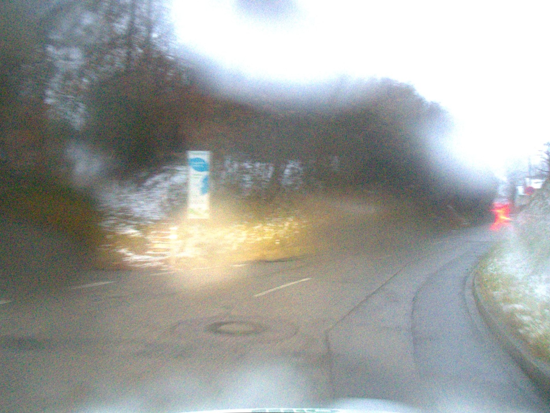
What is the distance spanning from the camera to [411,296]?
385 inches

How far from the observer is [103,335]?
21.6 feet

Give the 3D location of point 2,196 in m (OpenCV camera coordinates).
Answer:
(-12.59, -0.45, 25.42)

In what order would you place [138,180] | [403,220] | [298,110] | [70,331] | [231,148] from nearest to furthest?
[70,331]
[231,148]
[298,110]
[138,180]
[403,220]

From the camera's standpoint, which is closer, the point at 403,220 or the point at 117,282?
the point at 117,282

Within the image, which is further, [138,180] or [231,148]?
[138,180]

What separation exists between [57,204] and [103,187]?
12.9 feet

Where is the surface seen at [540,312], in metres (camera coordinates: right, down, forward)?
(3.21, 1.22, 6.77)

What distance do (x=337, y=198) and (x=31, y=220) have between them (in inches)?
571

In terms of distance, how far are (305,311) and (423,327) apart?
1.76 meters

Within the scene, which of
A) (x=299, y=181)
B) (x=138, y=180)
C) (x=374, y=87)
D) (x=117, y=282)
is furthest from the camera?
(x=374, y=87)

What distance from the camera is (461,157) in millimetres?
45215

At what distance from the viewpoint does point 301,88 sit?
73.9 feet

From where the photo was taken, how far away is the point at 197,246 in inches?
616

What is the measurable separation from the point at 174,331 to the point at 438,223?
42072 mm

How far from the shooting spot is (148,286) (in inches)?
433

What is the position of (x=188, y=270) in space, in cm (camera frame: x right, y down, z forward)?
(-229, 162, 1473)

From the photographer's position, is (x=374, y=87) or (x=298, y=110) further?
(x=374, y=87)

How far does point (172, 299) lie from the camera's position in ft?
30.1

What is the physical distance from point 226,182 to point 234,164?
2.37ft

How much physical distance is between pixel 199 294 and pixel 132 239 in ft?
21.2

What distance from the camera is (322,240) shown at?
22277 millimetres

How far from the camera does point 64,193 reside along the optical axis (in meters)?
19.2
